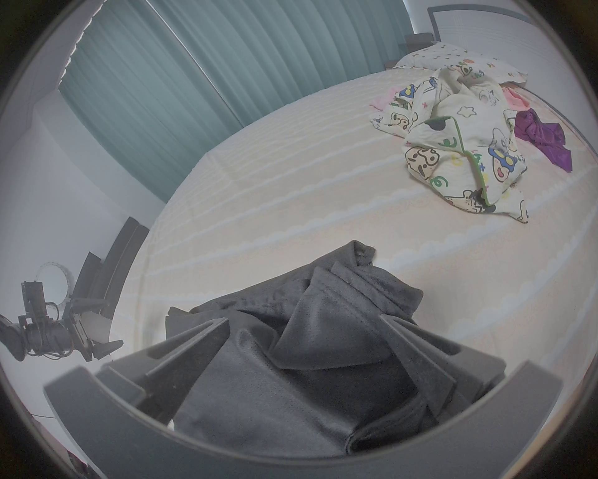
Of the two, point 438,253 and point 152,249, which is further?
point 152,249

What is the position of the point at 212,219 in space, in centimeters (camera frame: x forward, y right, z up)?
(34.4, -19.7, 4.7)

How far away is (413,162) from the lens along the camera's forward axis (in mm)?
149

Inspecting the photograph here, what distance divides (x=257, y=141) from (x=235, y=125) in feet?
3.34

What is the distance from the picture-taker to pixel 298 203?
24.3cm

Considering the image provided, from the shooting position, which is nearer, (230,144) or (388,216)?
(388,216)

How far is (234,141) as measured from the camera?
0.80 metres

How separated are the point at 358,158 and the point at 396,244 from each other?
6.71 inches

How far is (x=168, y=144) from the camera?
1256 mm

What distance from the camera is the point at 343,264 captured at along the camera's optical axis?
0.442ft

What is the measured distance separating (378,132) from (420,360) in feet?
1.17

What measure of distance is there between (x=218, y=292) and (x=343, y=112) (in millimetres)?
544

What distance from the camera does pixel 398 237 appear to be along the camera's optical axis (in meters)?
0.15

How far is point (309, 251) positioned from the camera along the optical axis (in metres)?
0.19

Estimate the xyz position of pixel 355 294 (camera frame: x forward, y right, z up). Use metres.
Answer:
(0.113, 0.042, -0.041)

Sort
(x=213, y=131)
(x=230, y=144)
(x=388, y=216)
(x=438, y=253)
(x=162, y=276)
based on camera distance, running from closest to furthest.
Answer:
(x=438, y=253), (x=388, y=216), (x=162, y=276), (x=230, y=144), (x=213, y=131)

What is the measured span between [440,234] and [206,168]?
0.90 meters

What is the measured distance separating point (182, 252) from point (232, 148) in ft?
1.99

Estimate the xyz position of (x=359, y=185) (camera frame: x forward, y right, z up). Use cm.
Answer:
(20.9, 8.4, 7.5)

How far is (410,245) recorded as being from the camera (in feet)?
0.46

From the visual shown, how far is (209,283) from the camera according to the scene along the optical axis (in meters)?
0.23

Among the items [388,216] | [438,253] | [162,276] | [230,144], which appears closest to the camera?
[438,253]

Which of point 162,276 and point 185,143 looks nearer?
point 162,276
